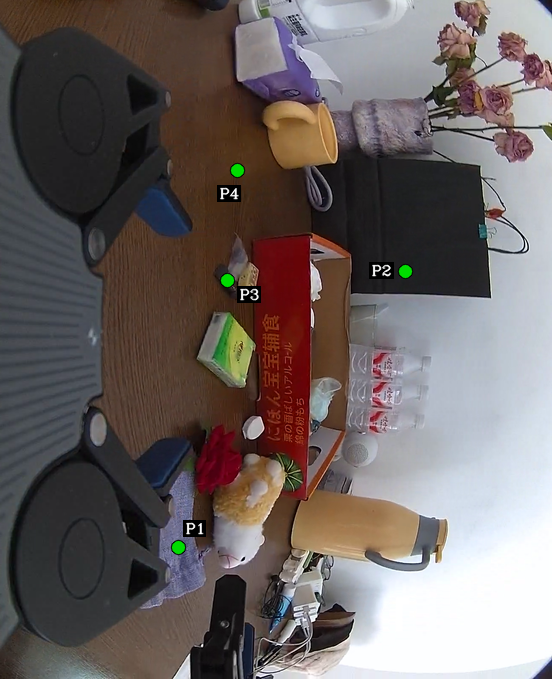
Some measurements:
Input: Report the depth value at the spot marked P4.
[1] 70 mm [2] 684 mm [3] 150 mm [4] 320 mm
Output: 4
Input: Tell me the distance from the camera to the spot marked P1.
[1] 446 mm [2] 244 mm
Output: 2
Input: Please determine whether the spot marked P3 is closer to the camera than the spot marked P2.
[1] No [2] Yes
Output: 2
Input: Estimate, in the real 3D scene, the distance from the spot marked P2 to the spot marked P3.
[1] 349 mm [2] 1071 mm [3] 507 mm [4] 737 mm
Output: 1
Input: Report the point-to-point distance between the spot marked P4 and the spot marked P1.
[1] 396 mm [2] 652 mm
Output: 1
